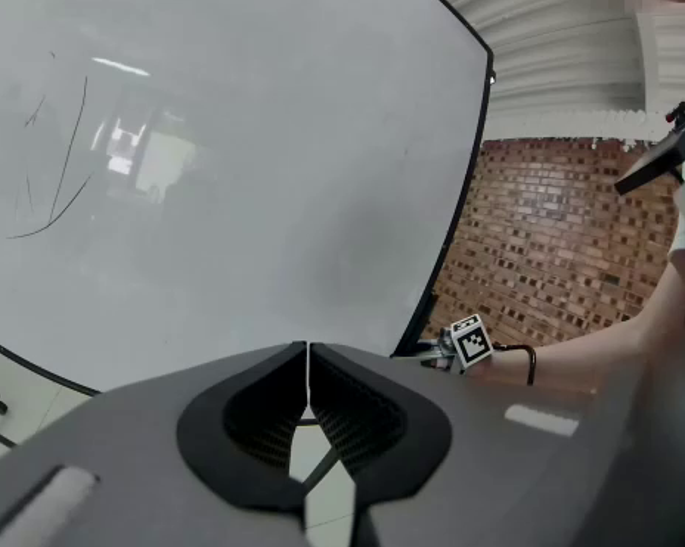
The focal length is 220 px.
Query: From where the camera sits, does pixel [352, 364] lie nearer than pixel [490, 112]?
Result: Yes.
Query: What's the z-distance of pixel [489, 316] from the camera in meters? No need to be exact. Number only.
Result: 1.5
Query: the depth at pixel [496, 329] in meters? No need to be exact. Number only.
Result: 1.5
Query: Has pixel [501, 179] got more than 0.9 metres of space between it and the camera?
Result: Yes.
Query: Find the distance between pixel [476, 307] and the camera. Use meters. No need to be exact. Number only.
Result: 1.6
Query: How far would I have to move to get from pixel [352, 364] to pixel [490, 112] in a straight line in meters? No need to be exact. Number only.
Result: 2.6
